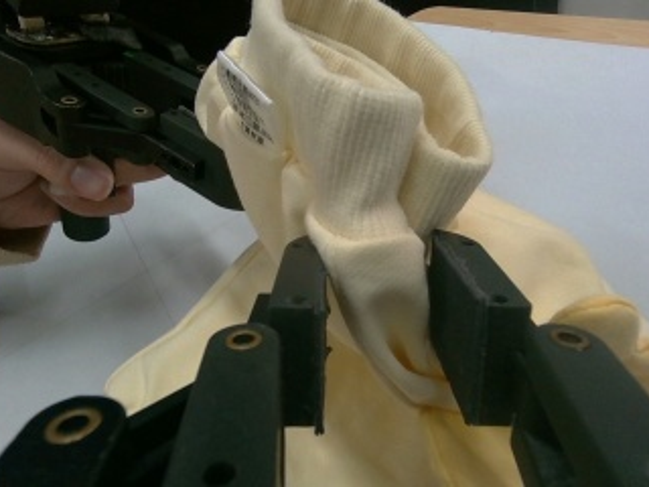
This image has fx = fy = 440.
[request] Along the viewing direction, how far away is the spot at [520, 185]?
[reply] Depth: 25.8 cm.
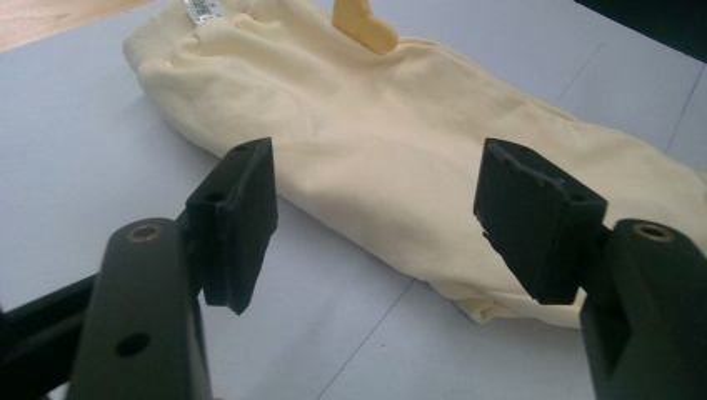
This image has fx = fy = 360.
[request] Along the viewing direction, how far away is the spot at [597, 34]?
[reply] Depth: 38.3 cm.
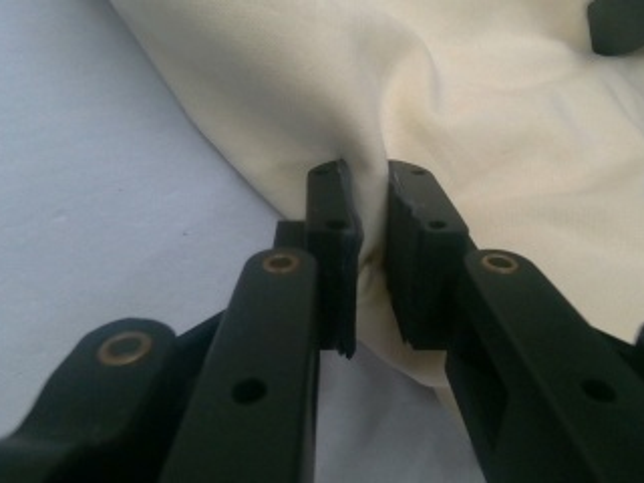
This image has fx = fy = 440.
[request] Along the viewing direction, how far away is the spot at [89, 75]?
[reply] Depth: 11.3 cm.
